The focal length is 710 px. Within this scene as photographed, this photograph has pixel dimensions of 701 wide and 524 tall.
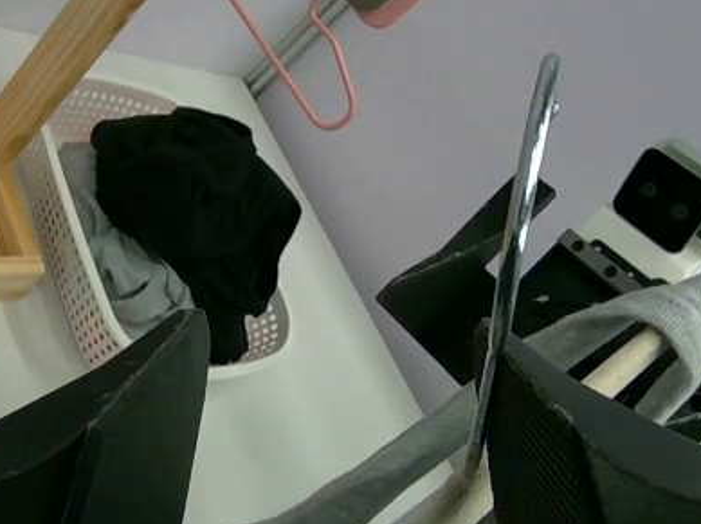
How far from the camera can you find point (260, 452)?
748 mm

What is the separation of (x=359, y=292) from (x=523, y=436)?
982 millimetres

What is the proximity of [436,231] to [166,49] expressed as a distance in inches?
18.33

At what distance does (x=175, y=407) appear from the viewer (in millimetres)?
116

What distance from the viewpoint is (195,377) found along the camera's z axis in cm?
13.0

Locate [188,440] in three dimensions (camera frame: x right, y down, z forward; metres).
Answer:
(-0.029, 0.031, 0.124)

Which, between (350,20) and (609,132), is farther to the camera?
(350,20)

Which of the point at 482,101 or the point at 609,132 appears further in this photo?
the point at 482,101

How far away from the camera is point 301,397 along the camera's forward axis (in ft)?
2.759

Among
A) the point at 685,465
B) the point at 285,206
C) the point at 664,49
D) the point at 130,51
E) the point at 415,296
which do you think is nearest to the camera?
the point at 685,465

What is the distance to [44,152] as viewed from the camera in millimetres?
632

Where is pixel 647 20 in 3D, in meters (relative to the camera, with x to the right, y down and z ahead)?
(0.358, -0.291, 0.846)

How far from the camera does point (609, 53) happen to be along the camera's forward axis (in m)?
0.872

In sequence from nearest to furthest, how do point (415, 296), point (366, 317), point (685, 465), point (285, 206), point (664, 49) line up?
1. point (685, 465)
2. point (415, 296)
3. point (285, 206)
4. point (664, 49)
5. point (366, 317)

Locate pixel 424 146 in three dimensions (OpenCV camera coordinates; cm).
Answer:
(10.6, -16.7, 101.8)

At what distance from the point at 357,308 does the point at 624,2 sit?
53.6cm

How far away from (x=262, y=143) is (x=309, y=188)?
104mm

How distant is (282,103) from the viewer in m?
1.148

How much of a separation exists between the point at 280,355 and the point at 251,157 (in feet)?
0.666

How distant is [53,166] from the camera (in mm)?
624

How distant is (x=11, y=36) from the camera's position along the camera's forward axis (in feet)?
2.625

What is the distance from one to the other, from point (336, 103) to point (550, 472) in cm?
104.2

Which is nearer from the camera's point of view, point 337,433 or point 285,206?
point 285,206
